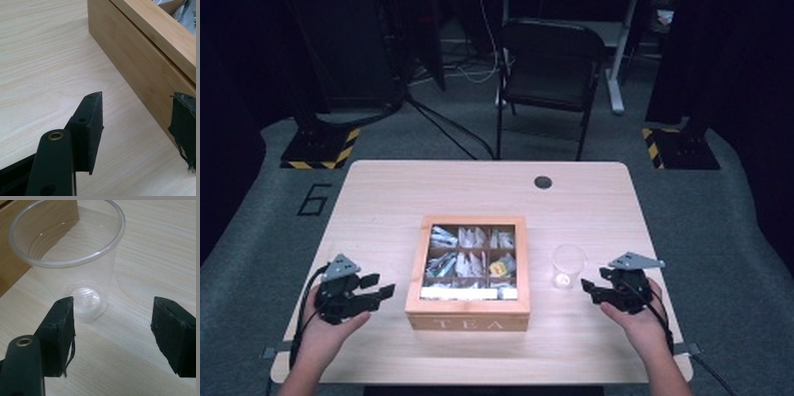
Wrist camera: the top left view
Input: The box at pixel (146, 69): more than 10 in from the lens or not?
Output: No
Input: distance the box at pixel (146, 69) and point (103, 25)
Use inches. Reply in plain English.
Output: The distance is about 3.4 in.
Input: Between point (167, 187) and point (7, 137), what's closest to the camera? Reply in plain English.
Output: It's point (167, 187).
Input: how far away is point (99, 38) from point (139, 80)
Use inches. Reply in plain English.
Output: The distance is about 3.6 in.
